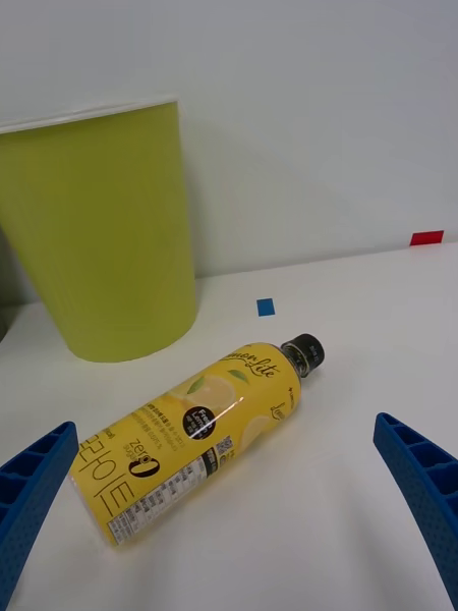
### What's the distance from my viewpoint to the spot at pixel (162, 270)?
385mm

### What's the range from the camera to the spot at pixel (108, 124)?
294mm

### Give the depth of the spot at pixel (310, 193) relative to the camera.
516mm

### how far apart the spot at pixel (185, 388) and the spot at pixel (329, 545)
128mm

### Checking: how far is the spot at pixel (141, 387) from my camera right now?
375mm

